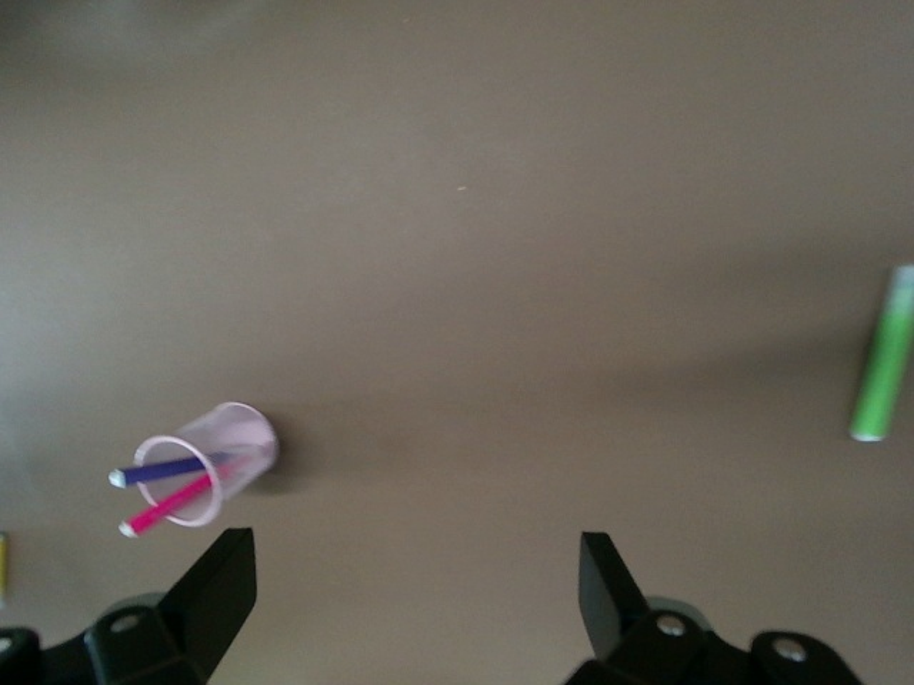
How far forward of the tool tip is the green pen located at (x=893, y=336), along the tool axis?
226 millimeters.

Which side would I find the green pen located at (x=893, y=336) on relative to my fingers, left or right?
Right.

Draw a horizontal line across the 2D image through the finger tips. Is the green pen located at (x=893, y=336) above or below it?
Above.

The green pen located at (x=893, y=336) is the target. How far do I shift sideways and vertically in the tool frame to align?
319 millimeters right, 40 millimeters up.

